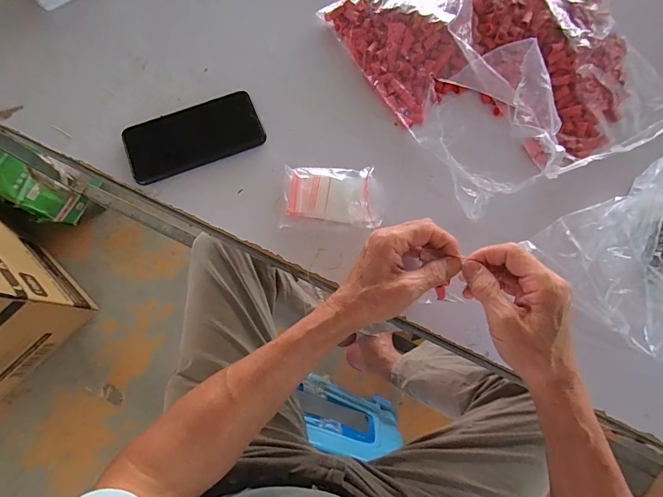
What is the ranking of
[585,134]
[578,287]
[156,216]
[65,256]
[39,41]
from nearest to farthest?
[578,287], [585,134], [39,41], [156,216], [65,256]

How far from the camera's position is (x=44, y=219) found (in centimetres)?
115.2

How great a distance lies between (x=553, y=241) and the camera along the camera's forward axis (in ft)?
1.338

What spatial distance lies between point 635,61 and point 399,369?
0.660 meters

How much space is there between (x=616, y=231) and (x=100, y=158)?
587mm

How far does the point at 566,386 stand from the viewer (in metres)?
0.289

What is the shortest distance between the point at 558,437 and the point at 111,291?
1256 mm

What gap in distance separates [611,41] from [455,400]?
0.596m

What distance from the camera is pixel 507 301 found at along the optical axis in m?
0.309

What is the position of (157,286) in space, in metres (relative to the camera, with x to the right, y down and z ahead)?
(-0.551, 0.122, 1.160)

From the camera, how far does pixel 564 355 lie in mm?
293

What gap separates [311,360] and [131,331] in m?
1.015

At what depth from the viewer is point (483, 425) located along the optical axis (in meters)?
0.557

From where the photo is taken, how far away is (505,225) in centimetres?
41.8

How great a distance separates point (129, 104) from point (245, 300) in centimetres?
31.1

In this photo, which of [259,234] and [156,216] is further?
[156,216]

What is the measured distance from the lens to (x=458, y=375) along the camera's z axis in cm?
69.9

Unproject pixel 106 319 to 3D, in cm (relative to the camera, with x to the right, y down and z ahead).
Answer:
(-71.0, 22.4, 115.8)

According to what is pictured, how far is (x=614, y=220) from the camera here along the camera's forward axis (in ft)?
1.308

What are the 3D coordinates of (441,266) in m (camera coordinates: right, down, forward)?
(0.101, 0.016, 0.337)

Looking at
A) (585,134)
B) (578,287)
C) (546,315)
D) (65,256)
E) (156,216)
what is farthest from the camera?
(65,256)

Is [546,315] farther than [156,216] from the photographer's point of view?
No

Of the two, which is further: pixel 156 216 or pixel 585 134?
pixel 156 216
